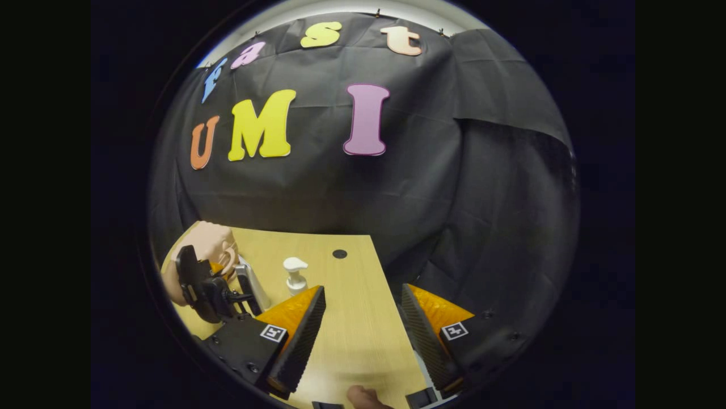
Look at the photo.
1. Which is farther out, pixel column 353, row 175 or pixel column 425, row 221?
Pixel column 425, row 221.
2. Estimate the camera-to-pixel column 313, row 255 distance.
59.8 centimeters.
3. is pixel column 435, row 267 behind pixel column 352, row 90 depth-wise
Yep.
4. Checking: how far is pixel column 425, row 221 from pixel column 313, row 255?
51.2 centimeters.
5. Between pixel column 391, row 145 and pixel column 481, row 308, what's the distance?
88.7 centimeters.
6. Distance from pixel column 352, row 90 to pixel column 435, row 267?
102.5 centimeters.
